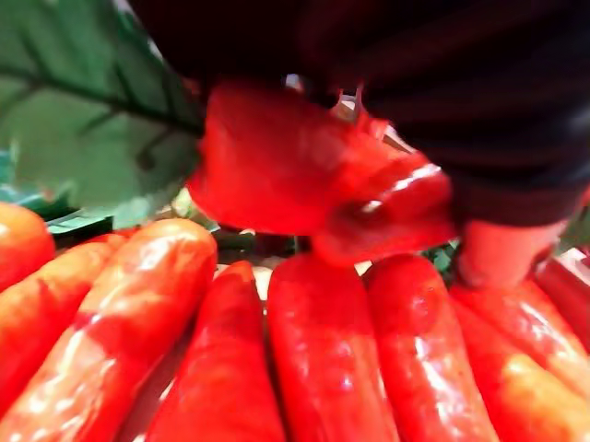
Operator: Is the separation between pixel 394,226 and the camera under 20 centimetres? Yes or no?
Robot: yes
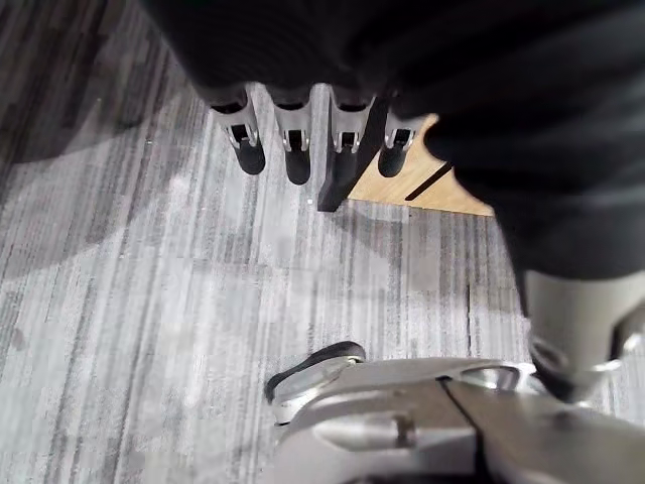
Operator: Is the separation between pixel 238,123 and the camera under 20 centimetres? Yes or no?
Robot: yes
